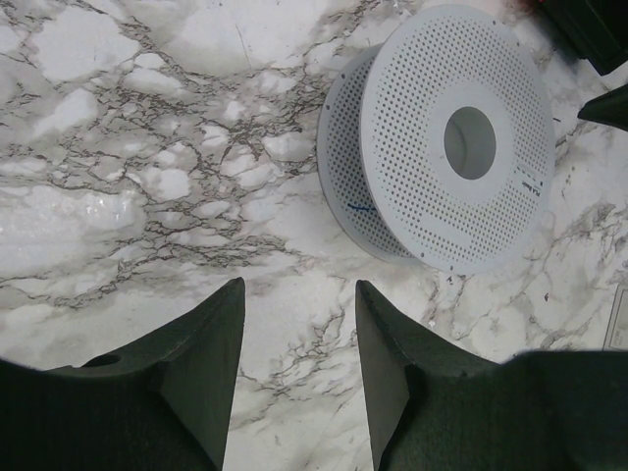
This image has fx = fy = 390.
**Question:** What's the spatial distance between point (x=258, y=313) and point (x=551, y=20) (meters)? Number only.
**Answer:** 0.447

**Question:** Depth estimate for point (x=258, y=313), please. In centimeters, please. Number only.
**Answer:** 29.4

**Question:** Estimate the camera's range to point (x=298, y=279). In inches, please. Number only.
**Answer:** 12.1

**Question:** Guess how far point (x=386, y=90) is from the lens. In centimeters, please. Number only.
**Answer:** 25.3

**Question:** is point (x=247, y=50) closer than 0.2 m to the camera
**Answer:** nope

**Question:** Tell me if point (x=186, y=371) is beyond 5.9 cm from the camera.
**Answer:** yep

